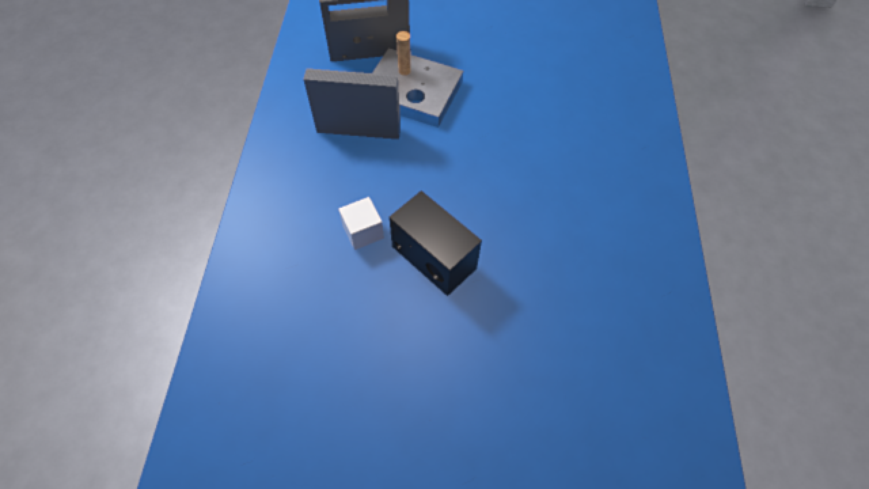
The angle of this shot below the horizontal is 60°.
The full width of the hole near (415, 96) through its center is 3.1 cm.
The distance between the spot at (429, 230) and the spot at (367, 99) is 23.4 cm.
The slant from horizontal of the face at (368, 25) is 89°.
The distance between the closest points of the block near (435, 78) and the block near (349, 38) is 0.9 cm.
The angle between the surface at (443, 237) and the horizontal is 0°.
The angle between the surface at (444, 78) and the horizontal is 0°.
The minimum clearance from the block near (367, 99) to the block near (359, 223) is 14.2 cm.
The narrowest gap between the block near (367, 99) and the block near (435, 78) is 2.5 cm.
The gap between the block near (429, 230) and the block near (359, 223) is 1.7 cm.
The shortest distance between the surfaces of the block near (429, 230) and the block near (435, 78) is 17.8 cm.
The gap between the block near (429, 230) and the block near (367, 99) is 15.5 cm.
